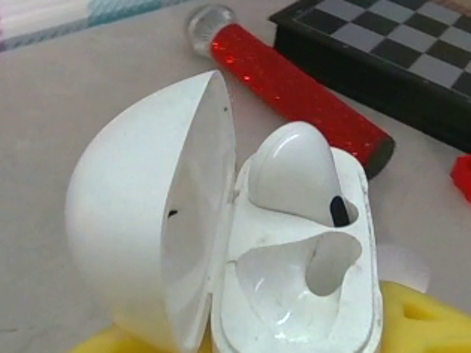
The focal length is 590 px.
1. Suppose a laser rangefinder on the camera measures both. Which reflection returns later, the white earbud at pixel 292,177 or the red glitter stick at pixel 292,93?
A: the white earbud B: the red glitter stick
B: the red glitter stick
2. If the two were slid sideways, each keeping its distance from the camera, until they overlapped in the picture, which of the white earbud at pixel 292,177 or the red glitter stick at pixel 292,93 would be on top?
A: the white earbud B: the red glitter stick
A: the white earbud
